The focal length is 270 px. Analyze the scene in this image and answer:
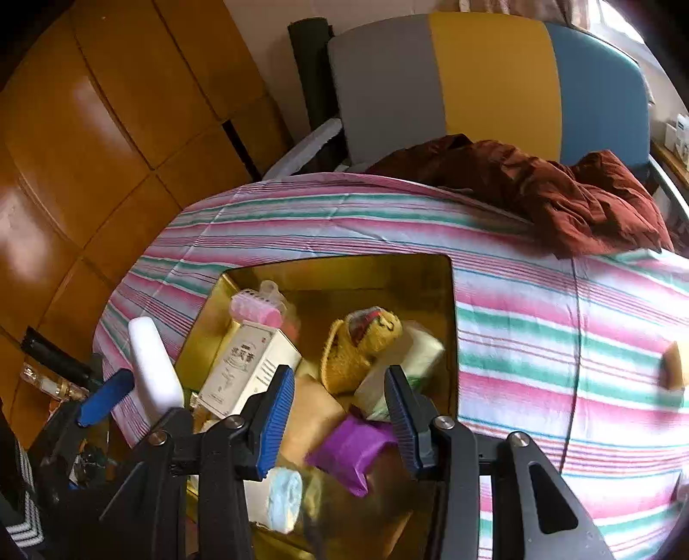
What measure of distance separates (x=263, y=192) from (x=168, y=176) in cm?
56.1

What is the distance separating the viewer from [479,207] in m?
0.313

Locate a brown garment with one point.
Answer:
(581, 203)

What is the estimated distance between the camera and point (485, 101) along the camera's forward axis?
520mm

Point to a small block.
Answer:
[676, 366]

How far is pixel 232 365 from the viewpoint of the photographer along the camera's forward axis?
0.226m

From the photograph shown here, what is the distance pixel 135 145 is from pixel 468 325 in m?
1.082

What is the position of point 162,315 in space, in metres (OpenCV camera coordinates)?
(-0.326, 0.028, 0.415)

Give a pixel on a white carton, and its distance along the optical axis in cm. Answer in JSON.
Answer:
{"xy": [250, 371], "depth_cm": 21.6}

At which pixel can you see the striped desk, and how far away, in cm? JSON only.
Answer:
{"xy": [538, 336], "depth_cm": 19.8}

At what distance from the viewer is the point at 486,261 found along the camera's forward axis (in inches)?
10.43

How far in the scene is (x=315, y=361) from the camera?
26.4cm

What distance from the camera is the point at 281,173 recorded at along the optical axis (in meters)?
0.652

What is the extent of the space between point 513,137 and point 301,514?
95.9 centimetres

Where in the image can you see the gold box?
(448,345)

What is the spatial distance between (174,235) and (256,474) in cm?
74.9

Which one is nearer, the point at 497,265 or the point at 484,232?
the point at 497,265

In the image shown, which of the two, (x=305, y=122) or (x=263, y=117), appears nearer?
(x=263, y=117)

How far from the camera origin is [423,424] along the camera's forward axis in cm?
7.6

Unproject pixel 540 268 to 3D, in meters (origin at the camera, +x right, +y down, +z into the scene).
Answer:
(0.231, -0.037, 0.236)

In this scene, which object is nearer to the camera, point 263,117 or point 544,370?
point 544,370

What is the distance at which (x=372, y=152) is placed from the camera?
0.856m
